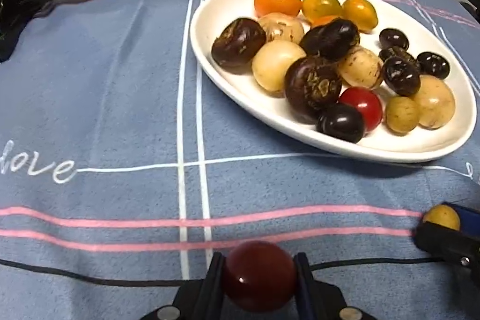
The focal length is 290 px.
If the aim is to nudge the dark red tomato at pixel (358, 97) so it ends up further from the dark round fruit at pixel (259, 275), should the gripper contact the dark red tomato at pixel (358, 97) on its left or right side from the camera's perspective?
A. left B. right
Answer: A
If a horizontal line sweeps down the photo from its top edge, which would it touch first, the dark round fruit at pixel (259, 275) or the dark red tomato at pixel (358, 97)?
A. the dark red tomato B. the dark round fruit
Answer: A
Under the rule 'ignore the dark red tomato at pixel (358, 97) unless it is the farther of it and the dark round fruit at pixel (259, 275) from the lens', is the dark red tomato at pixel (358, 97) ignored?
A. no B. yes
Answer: A
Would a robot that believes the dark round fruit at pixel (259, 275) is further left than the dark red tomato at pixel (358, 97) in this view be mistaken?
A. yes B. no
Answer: B
